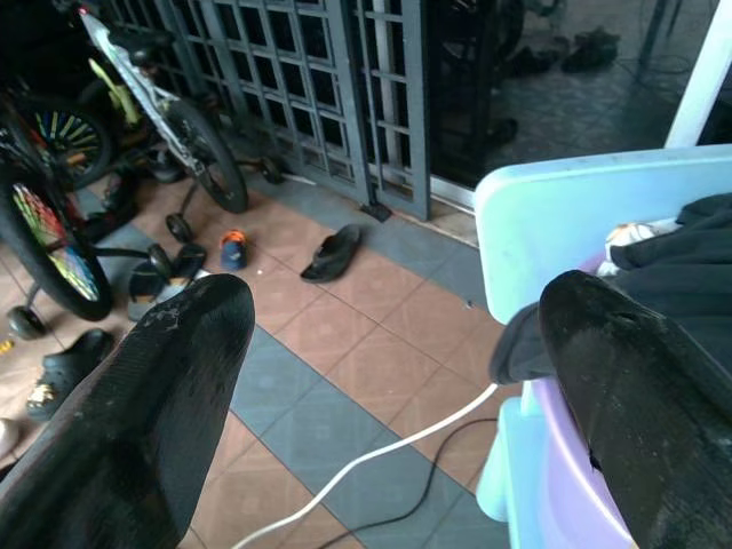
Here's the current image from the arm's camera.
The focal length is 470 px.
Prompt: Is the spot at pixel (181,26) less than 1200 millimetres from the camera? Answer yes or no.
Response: no

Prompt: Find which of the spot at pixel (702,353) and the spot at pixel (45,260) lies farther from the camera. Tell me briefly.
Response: The spot at pixel (45,260).

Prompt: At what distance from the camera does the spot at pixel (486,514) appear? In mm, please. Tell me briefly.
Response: I'd say 787 millimetres.

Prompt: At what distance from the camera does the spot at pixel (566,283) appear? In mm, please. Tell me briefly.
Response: Depth: 92 millimetres.

